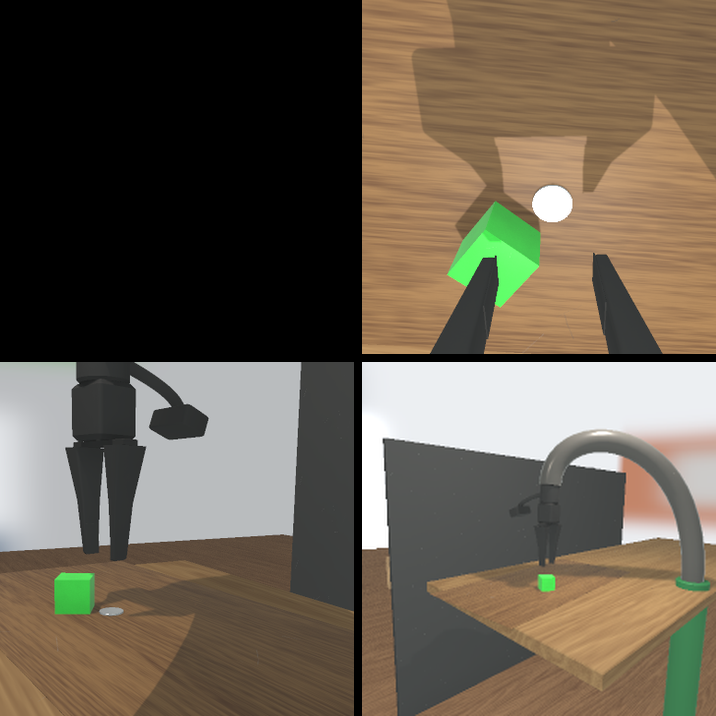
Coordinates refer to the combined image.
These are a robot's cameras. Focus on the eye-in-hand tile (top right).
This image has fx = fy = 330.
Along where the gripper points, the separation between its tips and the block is 2.4 centimeters.
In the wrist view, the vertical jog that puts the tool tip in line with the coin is 0.7 centimeters up.
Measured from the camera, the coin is 20.9 centimeters away.
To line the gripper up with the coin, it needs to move 0.5 centimeters right.
